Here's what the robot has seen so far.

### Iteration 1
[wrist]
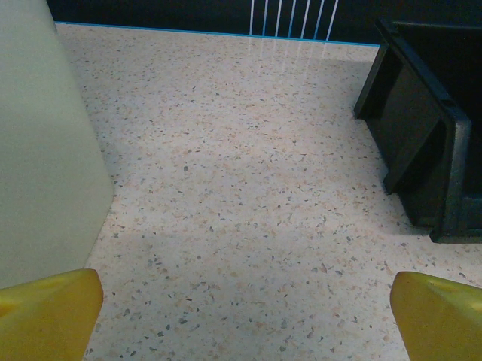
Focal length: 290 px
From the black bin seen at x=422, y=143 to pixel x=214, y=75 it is 9 inches.

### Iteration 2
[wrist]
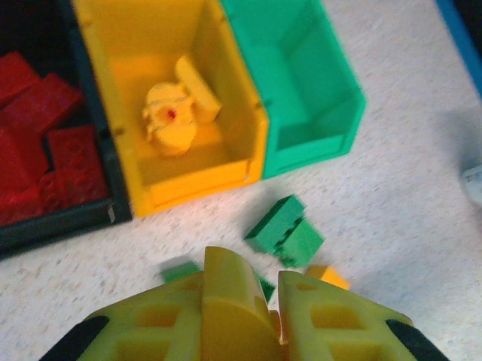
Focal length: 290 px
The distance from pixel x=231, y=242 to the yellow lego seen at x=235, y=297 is 9 inches.
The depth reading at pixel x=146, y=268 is 10 inches.
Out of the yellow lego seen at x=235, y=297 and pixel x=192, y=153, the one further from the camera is pixel x=192, y=153.

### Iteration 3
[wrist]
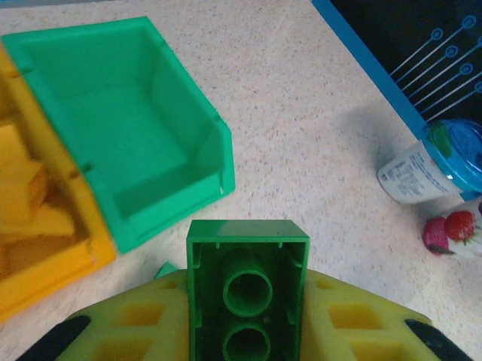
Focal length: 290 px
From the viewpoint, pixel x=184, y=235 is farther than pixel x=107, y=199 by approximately 3 inches.
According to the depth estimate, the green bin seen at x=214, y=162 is 11 inches from the camera.
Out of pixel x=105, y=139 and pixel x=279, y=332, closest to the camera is pixel x=279, y=332.

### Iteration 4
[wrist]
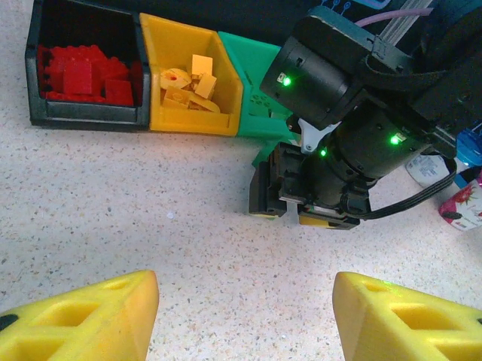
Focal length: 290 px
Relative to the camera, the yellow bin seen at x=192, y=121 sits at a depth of 15 inches.
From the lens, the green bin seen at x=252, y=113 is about 18 inches away.
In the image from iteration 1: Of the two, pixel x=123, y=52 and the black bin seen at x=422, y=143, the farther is pixel x=123, y=52.
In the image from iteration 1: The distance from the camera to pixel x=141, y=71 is 12 inches.
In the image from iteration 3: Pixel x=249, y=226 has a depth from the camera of 3 inches.
